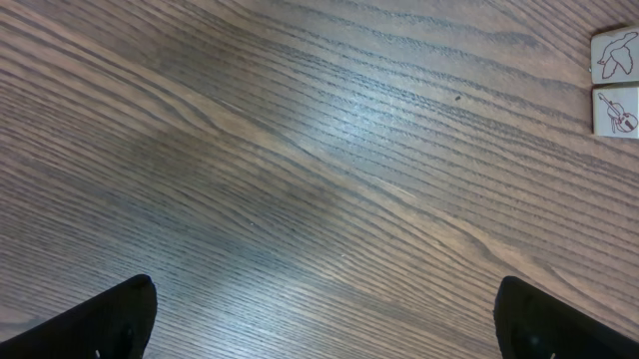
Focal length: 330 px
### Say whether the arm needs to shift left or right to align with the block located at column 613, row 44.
To grasp the block located at column 613, row 44, the jaws have to slide right.

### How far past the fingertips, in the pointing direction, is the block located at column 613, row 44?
The along-axis distance from the fingertips to the block located at column 613, row 44 works out to 13.3 cm.

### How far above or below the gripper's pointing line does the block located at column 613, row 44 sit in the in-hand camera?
According to the wrist camera, the block located at column 613, row 44 sits relative to the claw's center line at 6.1 cm up.

